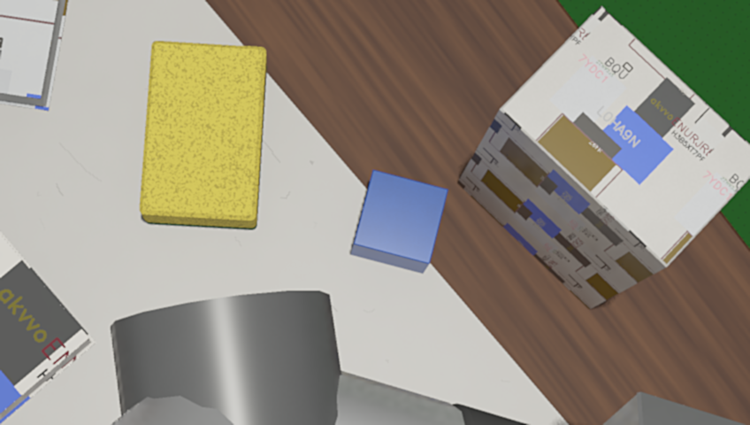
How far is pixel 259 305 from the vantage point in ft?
1.587

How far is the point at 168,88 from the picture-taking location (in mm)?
786

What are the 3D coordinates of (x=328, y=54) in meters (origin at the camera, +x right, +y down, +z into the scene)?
(-0.025, -0.084, 0.829)

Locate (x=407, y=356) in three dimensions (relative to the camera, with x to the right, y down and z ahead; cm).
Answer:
(1.7, 7.4, 80.4)

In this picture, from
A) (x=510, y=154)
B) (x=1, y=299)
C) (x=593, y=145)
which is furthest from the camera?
(x=1, y=299)

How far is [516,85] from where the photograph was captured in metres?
0.832

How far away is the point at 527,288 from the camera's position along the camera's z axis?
0.814 m

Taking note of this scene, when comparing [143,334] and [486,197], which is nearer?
[143,334]

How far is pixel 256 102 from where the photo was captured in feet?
2.582

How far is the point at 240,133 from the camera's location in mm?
784

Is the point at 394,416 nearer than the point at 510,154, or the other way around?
the point at 394,416

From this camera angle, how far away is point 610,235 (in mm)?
674

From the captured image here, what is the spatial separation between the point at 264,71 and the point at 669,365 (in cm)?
25.8

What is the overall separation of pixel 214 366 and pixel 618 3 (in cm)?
142.9

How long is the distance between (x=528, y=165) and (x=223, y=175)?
6.70 inches

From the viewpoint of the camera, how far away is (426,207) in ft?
2.553

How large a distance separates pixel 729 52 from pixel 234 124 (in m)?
1.164
